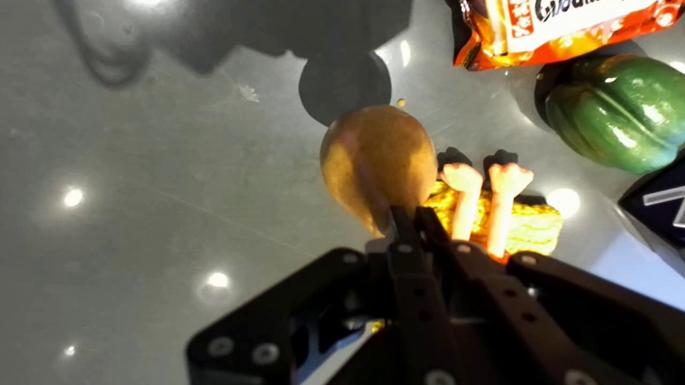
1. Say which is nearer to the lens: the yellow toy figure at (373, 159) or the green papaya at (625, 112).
The yellow toy figure.
